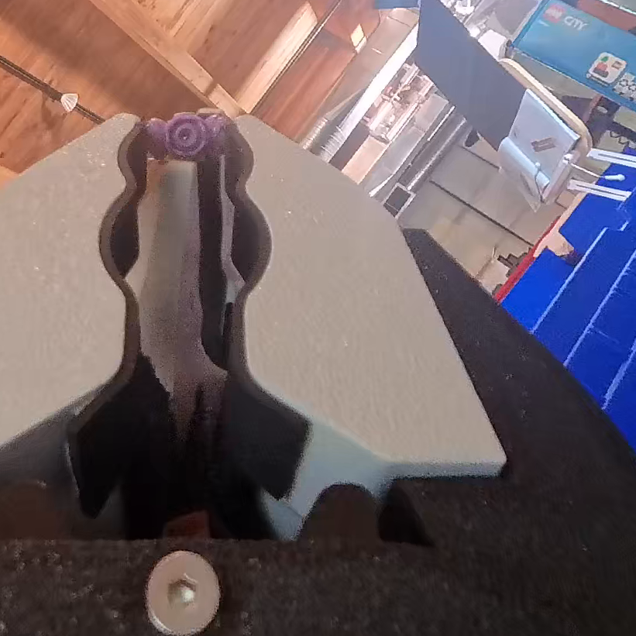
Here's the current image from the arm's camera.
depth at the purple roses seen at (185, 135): 4.7 inches
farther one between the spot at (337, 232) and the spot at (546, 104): the spot at (546, 104)
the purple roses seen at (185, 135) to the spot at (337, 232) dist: 1.8 inches
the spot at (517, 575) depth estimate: 2.6 inches
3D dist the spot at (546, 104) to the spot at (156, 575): 50.1 inches
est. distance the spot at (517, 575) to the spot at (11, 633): 1.7 inches
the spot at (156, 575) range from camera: 2.2 inches
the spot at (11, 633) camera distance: 2.0 inches
